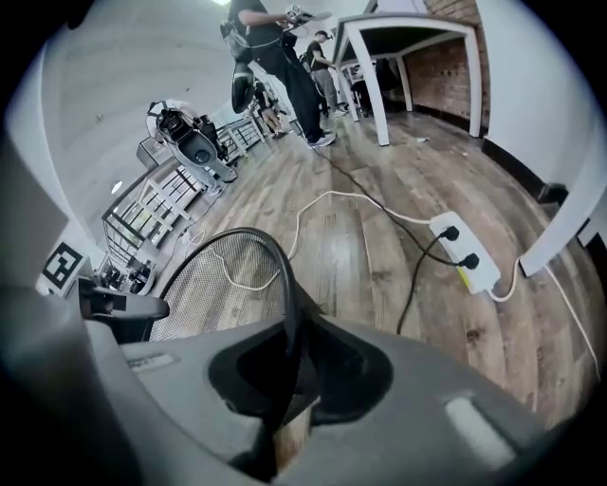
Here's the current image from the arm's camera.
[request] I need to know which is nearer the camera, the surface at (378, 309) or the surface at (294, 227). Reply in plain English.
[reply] Should be the surface at (378, 309).
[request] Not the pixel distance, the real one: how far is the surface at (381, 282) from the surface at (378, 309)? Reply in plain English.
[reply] approx 67 millimetres
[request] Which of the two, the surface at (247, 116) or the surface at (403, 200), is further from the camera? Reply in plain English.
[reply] The surface at (247, 116) is farther.
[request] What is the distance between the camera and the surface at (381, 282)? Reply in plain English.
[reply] It's 317 millimetres away.
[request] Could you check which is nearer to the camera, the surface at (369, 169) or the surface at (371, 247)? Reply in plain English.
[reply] Should be the surface at (371, 247).
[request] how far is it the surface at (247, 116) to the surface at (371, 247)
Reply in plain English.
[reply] Close to 4824 millimetres.
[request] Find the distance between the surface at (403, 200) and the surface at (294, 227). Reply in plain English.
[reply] About 420 millimetres apart.
